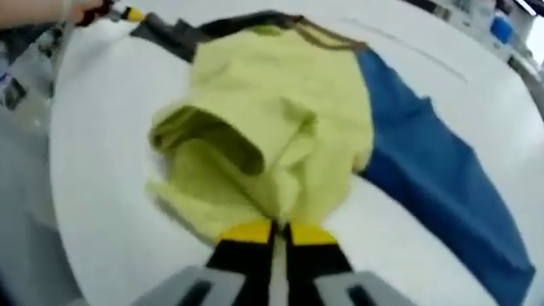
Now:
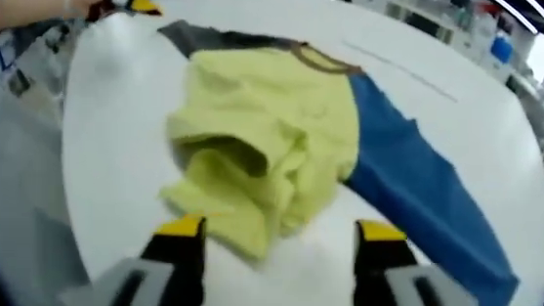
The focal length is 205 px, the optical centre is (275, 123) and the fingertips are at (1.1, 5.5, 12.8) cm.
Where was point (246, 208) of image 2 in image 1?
[245, 210]
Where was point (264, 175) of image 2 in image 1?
[263, 169]
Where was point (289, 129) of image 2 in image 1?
[297, 111]
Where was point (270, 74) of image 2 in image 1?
[268, 53]
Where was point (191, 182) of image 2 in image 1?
[180, 179]
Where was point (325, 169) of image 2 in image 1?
[338, 158]
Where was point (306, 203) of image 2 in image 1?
[318, 201]
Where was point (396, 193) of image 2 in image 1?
[418, 182]
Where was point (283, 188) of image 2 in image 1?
[287, 185]
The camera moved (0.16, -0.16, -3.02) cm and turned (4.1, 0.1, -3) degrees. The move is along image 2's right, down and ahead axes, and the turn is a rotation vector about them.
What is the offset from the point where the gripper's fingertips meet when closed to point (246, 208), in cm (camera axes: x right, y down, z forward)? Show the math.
In image 1: (245, 210)
Lens distortion: small
Corrected for the turn = (245, 210) rotated by (-4.1, -0.1, 3) degrees = (239, 226)
Parallax in y = 226 - 208 = 18 px
Pixels from centre = 226 - 123 = 103 px
Depth = (focal length * move down - pixels from centre * move ahead) / parallax = (205 * (-0.16) - 103 * (-3.02)) / 18 = (-32.8 - (-311.06)) / 18 = 278.26 / 18 = 15.5 cm
Right of the camera ~ -2.3 cm
Down from the camera ~ 6.8 cm
From the fingertips = (right, down, depth) - fingertips = (-2.3, 6.8, 15.5) - (1.1, 5.5, 12.8) = (-3.4, 1.3, 2.7) cm
Would the fingertips close on that exact spot? no
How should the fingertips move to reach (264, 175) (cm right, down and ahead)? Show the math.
In image 1: (263, 169)
Lens distortion: small
Corrected for the turn = (263, 169) rotated by (-4.1, -0.1, 3) degrees = (260, 184)
Parallax in y = 184 - 175 = 9 px, too small to triangulate
Depth by eye ~ 15.6 cm
Right of the camera = (x - centre x) * depth / focal length = (264 - 275) * 15.6 / 205 = -0.8 cm
Down from the camera = (y - centre y) * depth / focal length = (175 - 123) * 15.6 / 205 = 4.0 cm
From the fingertips = (right, down, depth) - fingertips = (-0.8, 4.0, 15.6) - (1.1, 5.5, 12.8) = (-1.9, -1.5, 2.8) cm
Would the fingertips close on that exact spot? no
